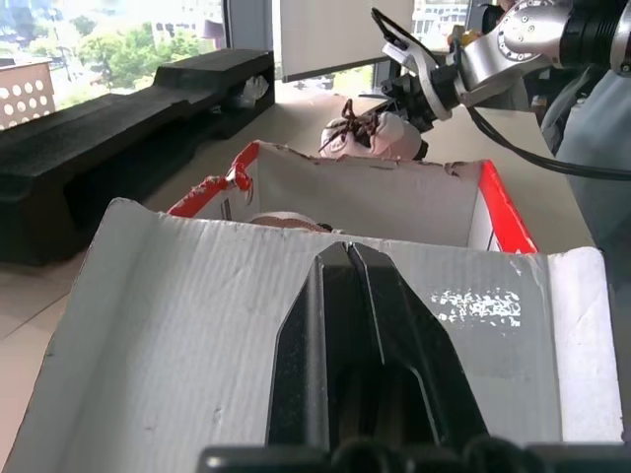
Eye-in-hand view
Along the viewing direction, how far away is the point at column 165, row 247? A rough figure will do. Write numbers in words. sixteen centimetres
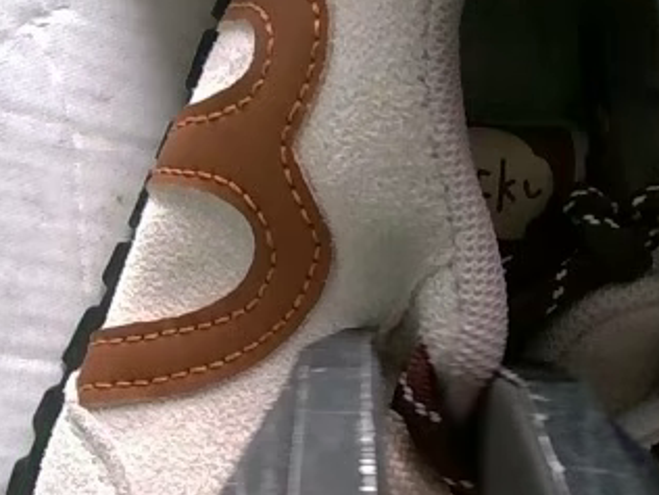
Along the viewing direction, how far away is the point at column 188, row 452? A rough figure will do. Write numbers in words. ten centimetres
